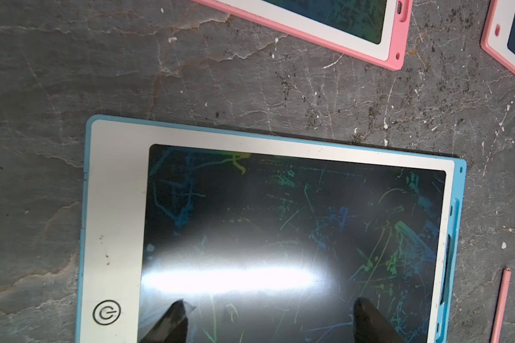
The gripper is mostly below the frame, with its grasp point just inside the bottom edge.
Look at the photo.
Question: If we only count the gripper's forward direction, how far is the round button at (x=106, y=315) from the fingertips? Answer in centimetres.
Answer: 3.2 centimetres

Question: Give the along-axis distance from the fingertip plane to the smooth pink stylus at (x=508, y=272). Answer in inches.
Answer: 5.2 inches

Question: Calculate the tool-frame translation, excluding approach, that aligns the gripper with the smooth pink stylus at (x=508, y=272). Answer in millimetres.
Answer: 240 millimetres right and 118 millimetres down

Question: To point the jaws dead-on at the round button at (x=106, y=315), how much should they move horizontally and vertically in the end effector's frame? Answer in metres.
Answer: 0.088 metres left and 0.040 metres down

